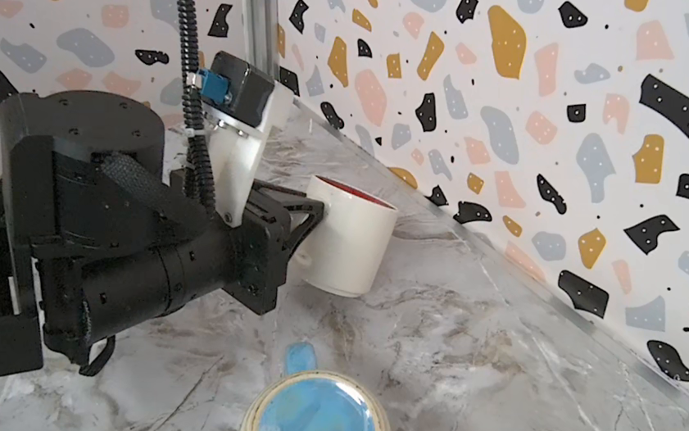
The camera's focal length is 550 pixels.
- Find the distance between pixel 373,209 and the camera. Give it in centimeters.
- 45.5 cm.
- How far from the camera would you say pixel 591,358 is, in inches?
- 19.2 in.
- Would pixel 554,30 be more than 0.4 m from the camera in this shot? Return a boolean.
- True
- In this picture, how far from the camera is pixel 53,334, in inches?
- 12.0 in.
